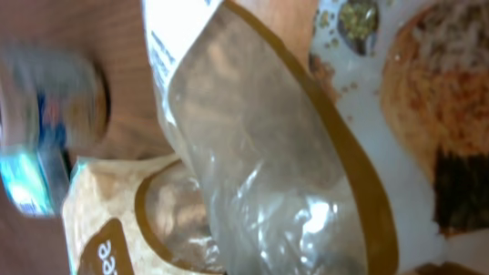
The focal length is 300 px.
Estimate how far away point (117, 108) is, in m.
0.195
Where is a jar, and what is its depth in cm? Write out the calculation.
Location: (44, 101)
Edges: (43, 48), (43, 148)
Span in pixels = 148 - 48 = 100 px
True span: about 5.9 cm
Distance = focal length * true span / span in pixels = 300 * 5.9 / 100 = 17.7 cm
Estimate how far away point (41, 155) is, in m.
0.226
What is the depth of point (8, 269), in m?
0.385
